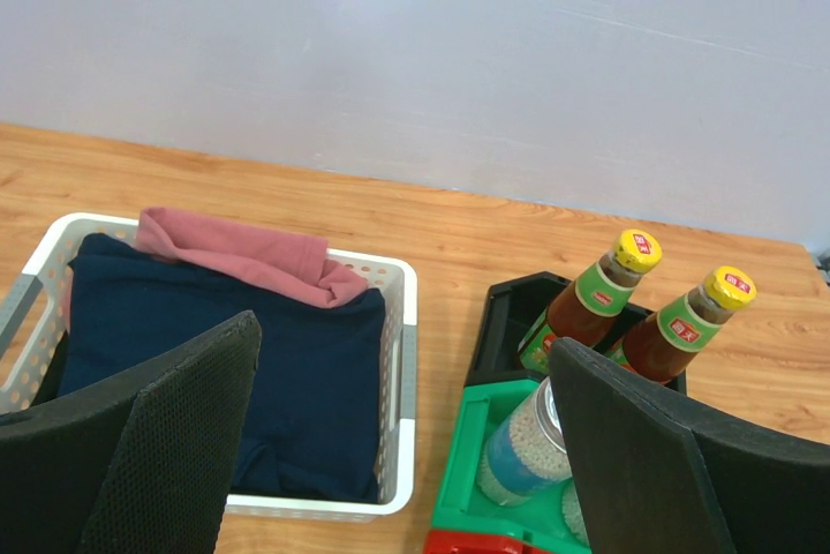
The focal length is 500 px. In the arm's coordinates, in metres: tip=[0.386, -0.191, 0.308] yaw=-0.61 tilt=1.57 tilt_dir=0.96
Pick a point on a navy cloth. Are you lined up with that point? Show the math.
Navy cloth: pixel (145, 302)
Spot straight below the gripper: (327, 552)
Offset right in the image ≈ -0.166 m
Offset up in the image ≈ 0.148 m
Image right, in the arm's axes = (cos(yaw), sin(yaw)) = (cos(-0.61), sin(-0.61)) = (0.820, -0.573)
Image up, in the arm's axes = (-sin(yaw), cos(yaw)) = (0.573, 0.820)
Move = offset right × image right + offset up × image up = -0.166 × (0.820, -0.573) + 0.148 × (0.573, 0.820) = (-0.051, 0.216) m
Target = tip + move = (0.386, -0.191) + (-0.051, 0.216) = (0.335, 0.025) m
Length of the move = √((-0.051)² + 0.216²) = 0.222 m
Lined up (within 0.02 m)? 0.222 ≥ 0.02, so no
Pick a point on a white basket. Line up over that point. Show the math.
White basket: pixel (386, 271)
Spot straight below the gripper: (327, 552)
Offset right in the image ≈ 0.021 m
Offset up in the image ≈ 0.210 m
Image right, in the arm's axes = (cos(yaw), sin(yaw)) = (cos(-0.61), sin(-0.61)) = (0.820, -0.573)
Image up, in the arm's axes = (-sin(yaw), cos(yaw)) = (0.573, 0.820)
Move = offset right × image right + offset up × image up = 0.021 × (0.820, -0.573) + 0.210 × (0.573, 0.820) = (0.138, 0.160) m
Target = tip + move = (0.386, -0.191) + (0.138, 0.160) = (0.524, -0.031) m
Length of the move = √(0.138² + 0.160²) = 0.211 m
Lined up already (within 0.02 m)? 0.211 ≥ 0.02, so no
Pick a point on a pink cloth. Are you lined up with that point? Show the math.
Pink cloth: pixel (278, 260)
Spot straight below the gripper: (327, 552)
Offset right in the image ≈ -0.072 m
Offset up in the image ≈ 0.196 m
Image right, in the arm's axes = (cos(yaw), sin(yaw)) = (cos(-0.61), sin(-0.61)) = (0.820, -0.573)
Image up, in the arm's axes = (-sin(yaw), cos(yaw)) = (0.573, 0.820)
Move = offset right × image right + offset up × image up = -0.072 × (0.820, -0.573) + 0.196 × (0.573, 0.820) = (0.053, 0.202) m
Target = tip + move = (0.386, -0.191) + (0.053, 0.202) = (0.439, 0.011) m
Length of the move = √(0.053² + 0.202²) = 0.209 m
Lined up (within 0.02 m)? 0.209 ≥ 0.02, so no
